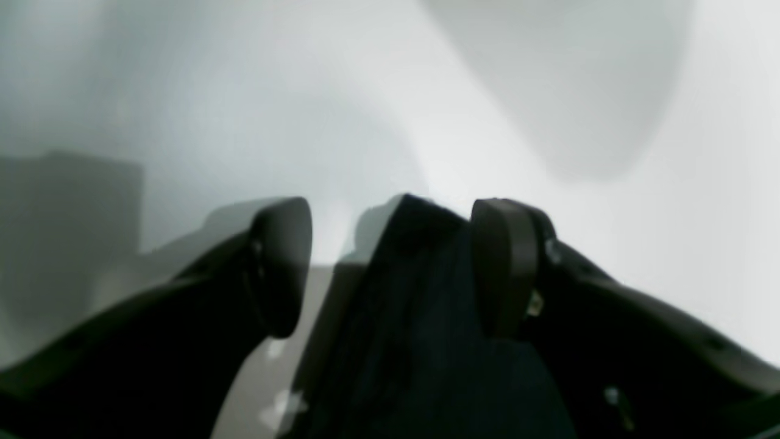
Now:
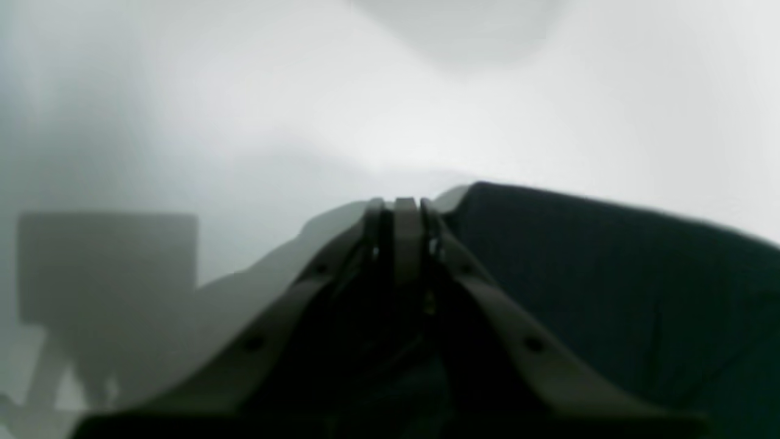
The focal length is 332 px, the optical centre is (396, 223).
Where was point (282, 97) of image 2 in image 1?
[419, 179]
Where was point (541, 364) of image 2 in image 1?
on the gripper
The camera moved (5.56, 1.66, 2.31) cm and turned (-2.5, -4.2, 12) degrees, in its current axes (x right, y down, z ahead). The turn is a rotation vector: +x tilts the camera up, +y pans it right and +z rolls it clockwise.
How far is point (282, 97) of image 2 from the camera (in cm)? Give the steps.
Same point in image 1: (419, 179)
Lens distortion: small
Corrected for the turn = (419, 179) rotated by (2.5, 4.2, -12) degrees = (432, 157)
Disparity in x = 432 - 282 = 150 px
Pixels from centre = 432 - 396 = 36 px
Depth = (focal length * move right - pixels from centre * move ahead) / disparity = (332 * 5.56 - 36 * 2.31) / 150 = (1845.92 - 83.16) / 150 = 1762.76 / 150 = 11.8 cm
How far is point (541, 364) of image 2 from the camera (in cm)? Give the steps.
Same point in image 1: it moves with the camera, so can't triangulate
Depth ~ 5.7 cm
